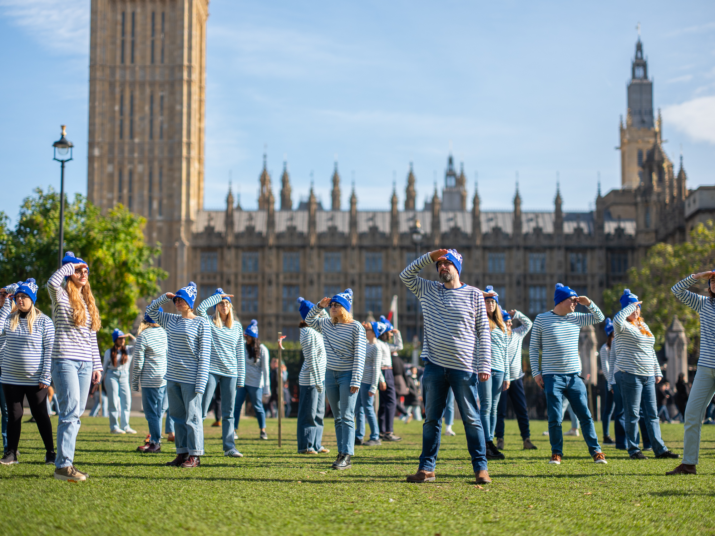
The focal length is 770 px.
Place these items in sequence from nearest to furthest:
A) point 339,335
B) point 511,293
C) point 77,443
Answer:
1. point 339,335
2. point 77,443
3. point 511,293

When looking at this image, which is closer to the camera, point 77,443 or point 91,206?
point 77,443

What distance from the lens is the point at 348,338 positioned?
8.04 m

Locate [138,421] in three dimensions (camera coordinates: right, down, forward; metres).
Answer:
(-4.83, 3.38, 16.98)

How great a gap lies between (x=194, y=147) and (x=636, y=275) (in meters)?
30.8

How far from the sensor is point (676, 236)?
45.8m

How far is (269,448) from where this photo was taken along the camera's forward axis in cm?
1029

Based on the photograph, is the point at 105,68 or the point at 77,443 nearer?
the point at 77,443

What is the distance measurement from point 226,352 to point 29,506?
3.86 m

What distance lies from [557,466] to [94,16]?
5346 cm

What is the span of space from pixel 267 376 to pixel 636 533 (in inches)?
302

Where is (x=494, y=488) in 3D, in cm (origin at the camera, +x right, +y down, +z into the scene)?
(115, 184, 641)

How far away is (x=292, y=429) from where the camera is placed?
1509cm

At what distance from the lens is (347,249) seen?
169ft

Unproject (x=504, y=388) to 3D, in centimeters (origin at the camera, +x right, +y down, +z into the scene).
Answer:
(186, 152, 974)

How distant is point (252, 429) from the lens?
14.7m

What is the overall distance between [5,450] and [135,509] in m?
3.07

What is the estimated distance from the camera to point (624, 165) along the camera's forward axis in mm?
68125

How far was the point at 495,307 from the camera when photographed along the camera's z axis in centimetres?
921

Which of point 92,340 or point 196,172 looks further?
point 196,172

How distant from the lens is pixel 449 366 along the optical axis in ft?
21.4

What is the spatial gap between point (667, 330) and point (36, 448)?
20384 mm

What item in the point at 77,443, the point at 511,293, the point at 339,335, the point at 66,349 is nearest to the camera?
the point at 66,349
